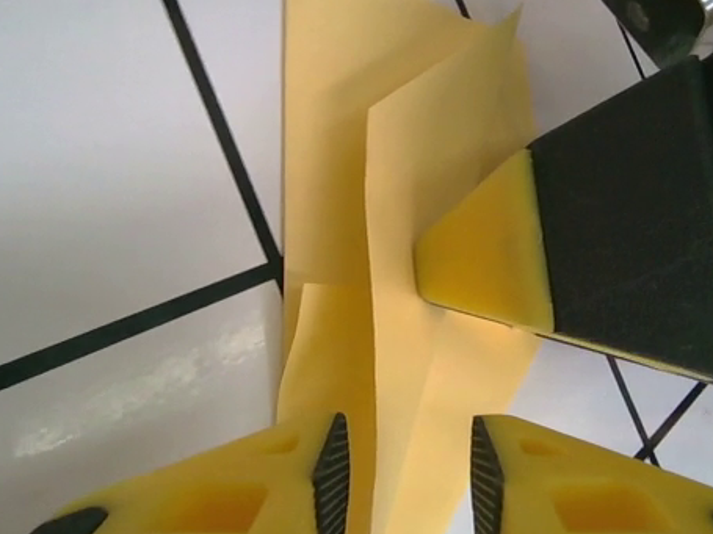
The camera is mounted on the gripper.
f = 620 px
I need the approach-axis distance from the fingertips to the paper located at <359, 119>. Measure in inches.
3.6
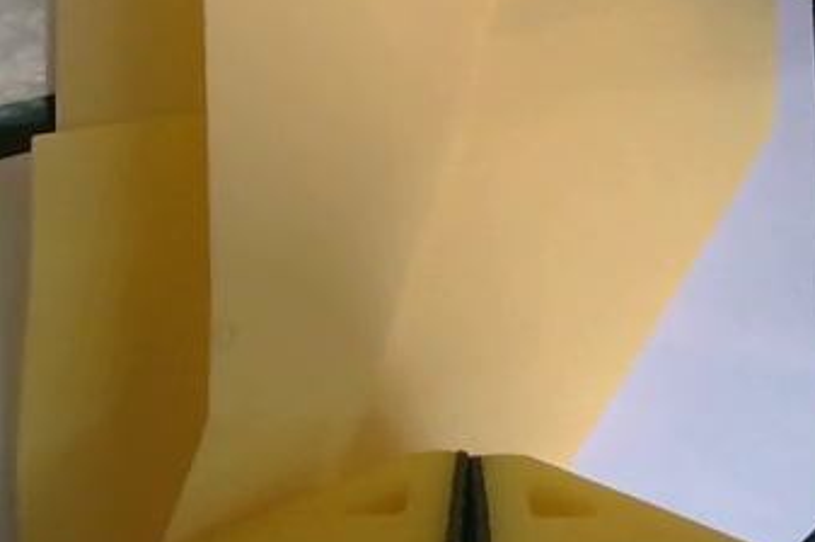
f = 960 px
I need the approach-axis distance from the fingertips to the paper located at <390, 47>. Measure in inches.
0.8
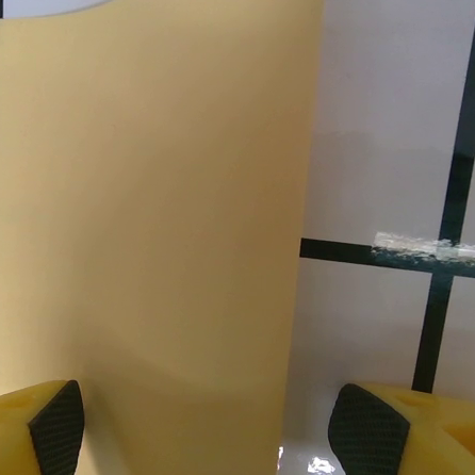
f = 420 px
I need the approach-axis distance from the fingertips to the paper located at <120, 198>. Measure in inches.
0.6
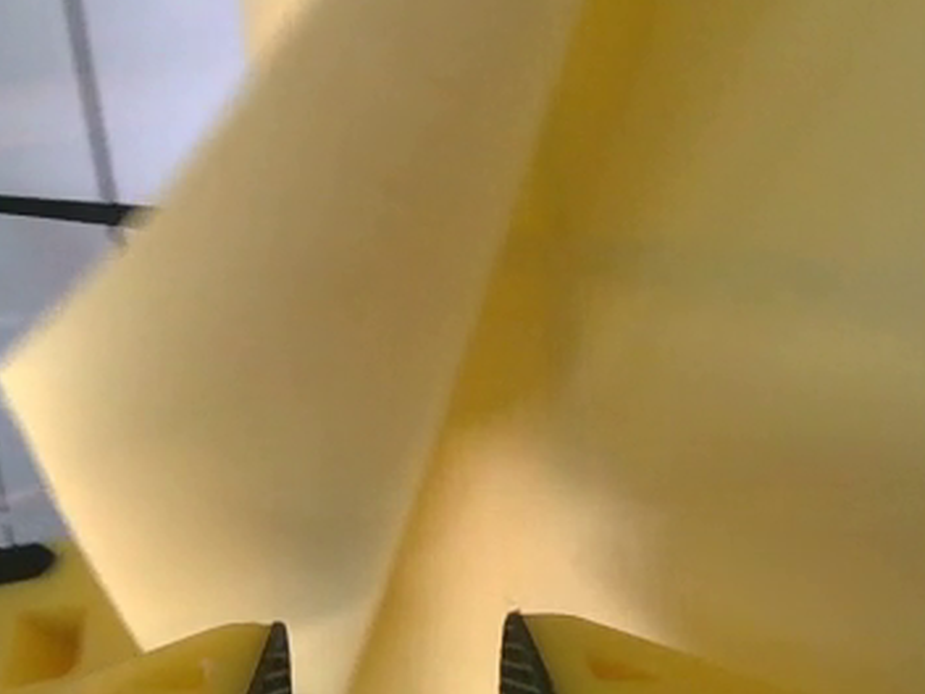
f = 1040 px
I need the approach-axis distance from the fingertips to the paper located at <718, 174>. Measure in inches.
0.5
